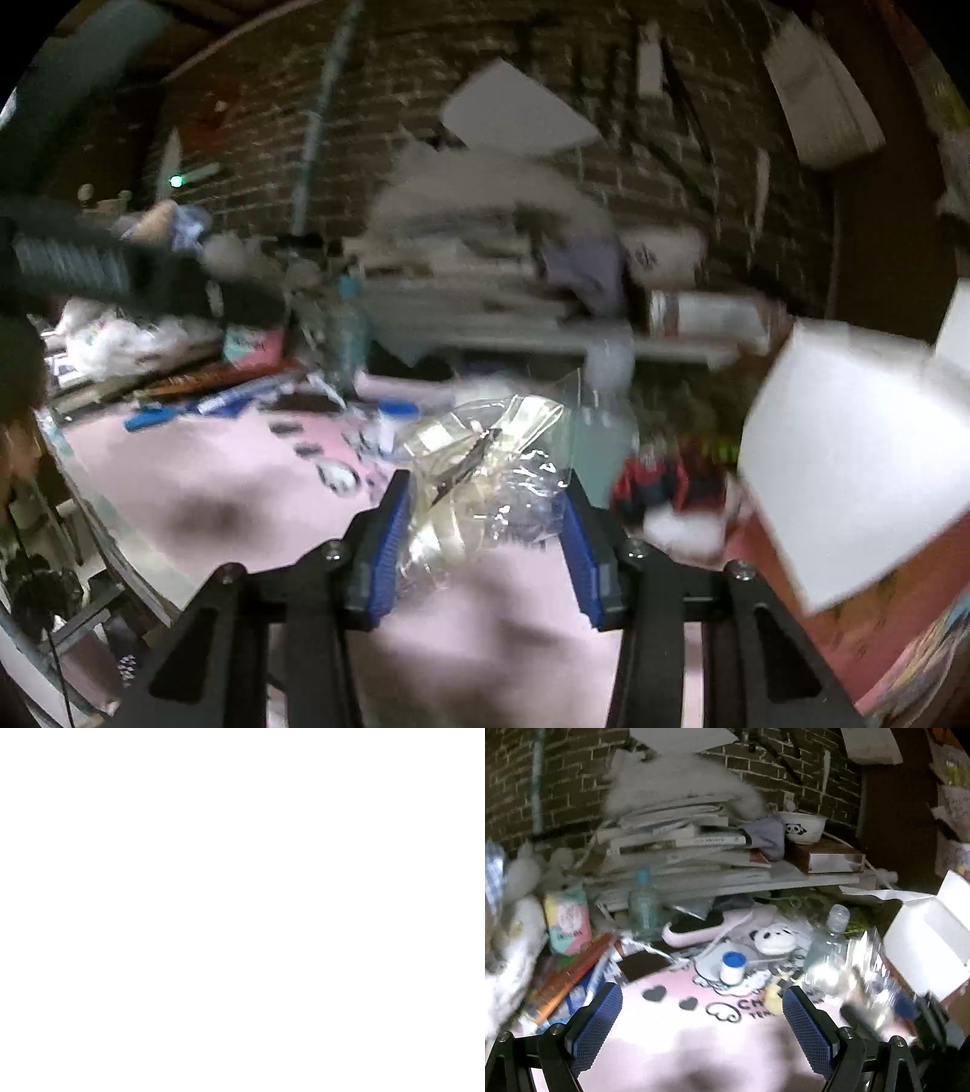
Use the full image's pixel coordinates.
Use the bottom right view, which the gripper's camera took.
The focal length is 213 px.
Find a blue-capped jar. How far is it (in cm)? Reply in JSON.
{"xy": [732, 969], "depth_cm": 24.2}
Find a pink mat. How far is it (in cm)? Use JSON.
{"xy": [700, 1066], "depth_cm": 17.0}
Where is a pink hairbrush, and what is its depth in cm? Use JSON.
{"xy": [697, 927], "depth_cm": 31.1}
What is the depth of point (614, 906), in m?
0.330
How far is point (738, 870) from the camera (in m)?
0.346
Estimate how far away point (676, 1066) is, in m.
0.168
